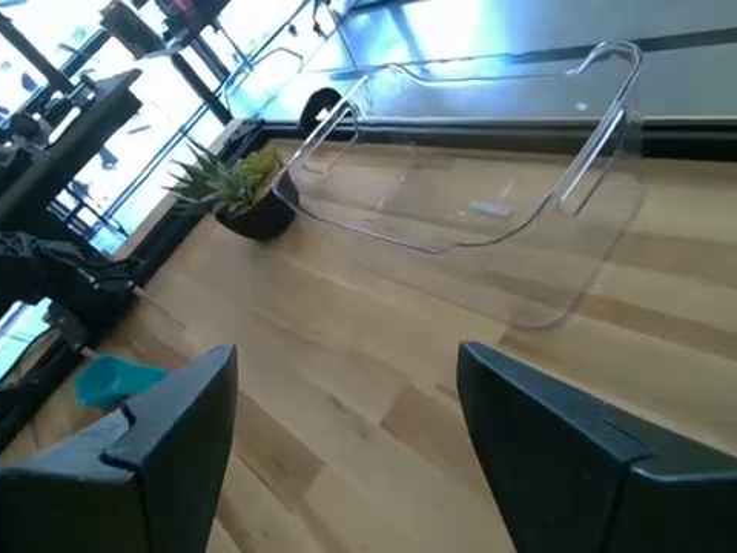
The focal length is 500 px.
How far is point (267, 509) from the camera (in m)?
0.374
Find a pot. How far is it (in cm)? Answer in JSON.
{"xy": [263, 221], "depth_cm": 57.4}
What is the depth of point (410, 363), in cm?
38.1
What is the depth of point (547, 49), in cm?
201.0
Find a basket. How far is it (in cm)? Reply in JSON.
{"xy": [492, 225], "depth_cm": 41.8}
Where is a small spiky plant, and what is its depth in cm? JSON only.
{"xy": [220, 189], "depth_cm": 55.0}
